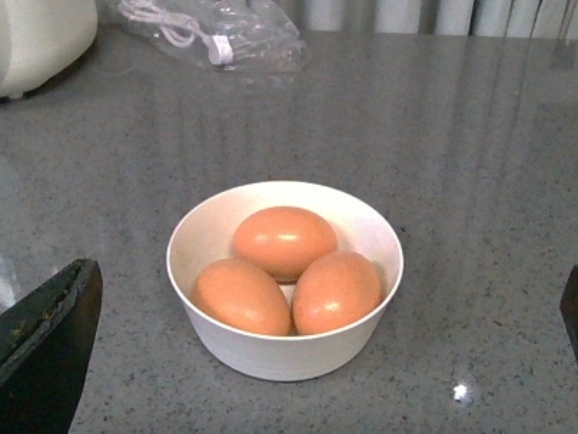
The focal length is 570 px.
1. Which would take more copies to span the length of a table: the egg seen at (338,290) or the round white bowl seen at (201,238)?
the egg
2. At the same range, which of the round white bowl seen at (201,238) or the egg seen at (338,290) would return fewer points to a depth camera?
the egg
